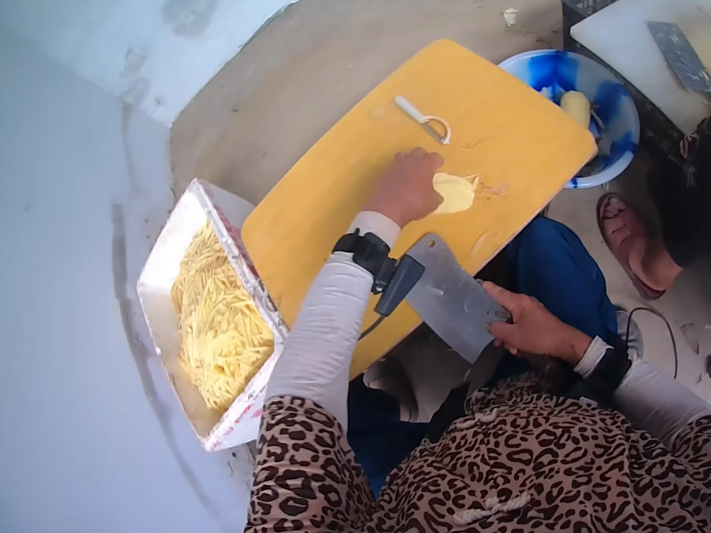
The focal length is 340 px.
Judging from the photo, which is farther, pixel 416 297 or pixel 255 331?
pixel 255 331

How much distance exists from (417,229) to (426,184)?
127mm

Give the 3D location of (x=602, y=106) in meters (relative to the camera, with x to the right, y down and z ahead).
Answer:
(0.579, -0.382, 0.567)

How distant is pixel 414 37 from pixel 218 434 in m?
1.276

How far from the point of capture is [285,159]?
1.068 m

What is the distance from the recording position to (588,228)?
0.608 meters

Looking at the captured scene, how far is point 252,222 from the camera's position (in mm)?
667

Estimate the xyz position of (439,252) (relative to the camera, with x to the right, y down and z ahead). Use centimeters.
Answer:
(12.0, -2.0, 47.2)

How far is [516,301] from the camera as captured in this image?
0.377m

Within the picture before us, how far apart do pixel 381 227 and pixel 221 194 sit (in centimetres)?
68.7

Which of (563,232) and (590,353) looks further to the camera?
(563,232)

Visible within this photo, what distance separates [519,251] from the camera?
0.456 meters

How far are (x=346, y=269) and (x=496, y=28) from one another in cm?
94.6

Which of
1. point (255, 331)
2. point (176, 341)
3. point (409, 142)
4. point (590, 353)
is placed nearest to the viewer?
point (590, 353)

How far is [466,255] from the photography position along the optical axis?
461 mm

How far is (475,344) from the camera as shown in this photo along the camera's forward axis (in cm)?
42.9

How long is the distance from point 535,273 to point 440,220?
163mm

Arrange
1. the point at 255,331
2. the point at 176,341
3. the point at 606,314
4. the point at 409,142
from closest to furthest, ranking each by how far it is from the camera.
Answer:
1. the point at 606,314
2. the point at 409,142
3. the point at 255,331
4. the point at 176,341

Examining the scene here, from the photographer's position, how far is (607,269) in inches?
22.99

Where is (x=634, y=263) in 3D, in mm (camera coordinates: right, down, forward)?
(556, 5, 502)

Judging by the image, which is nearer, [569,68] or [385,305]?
[385,305]

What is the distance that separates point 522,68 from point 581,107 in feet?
0.564

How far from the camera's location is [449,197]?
0.474m
